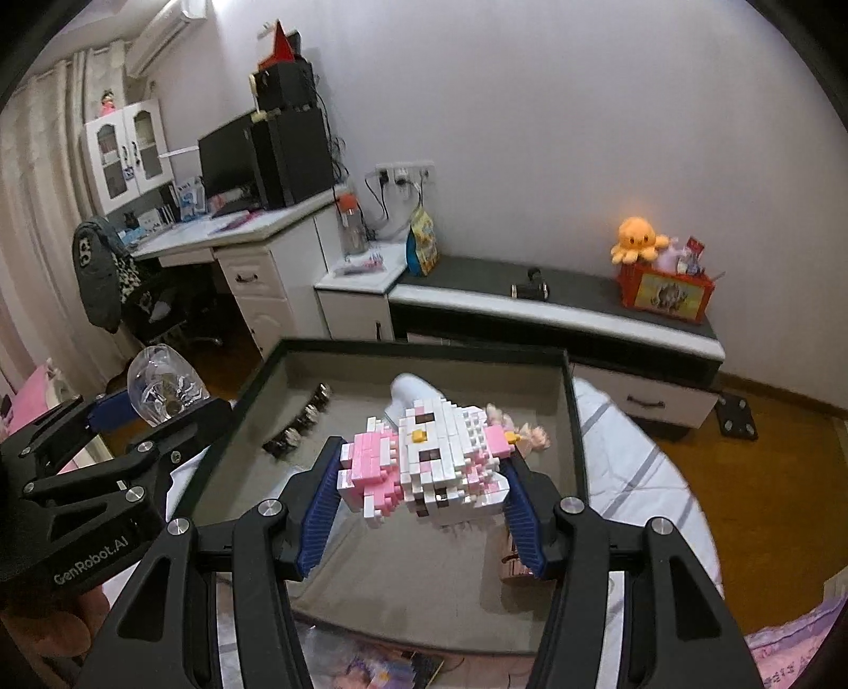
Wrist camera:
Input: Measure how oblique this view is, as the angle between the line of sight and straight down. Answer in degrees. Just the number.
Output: 51
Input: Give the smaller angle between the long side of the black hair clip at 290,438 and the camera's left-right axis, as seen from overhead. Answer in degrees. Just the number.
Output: 59
